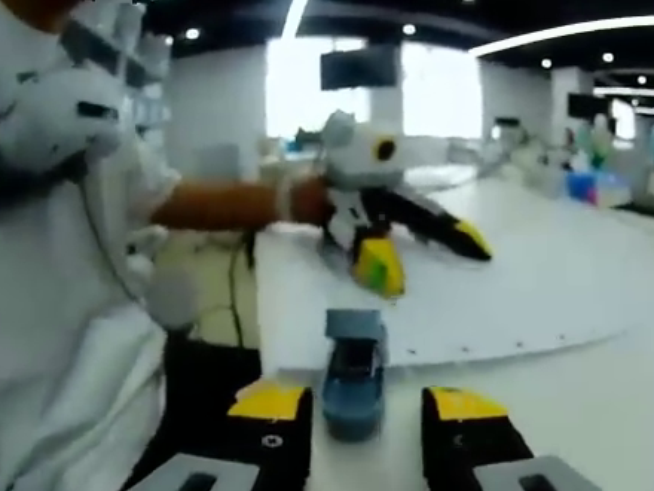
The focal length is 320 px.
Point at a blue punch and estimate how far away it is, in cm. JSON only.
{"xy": [358, 331], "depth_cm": 12.3}
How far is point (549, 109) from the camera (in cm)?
507.3
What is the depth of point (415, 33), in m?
4.228
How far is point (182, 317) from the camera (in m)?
0.794
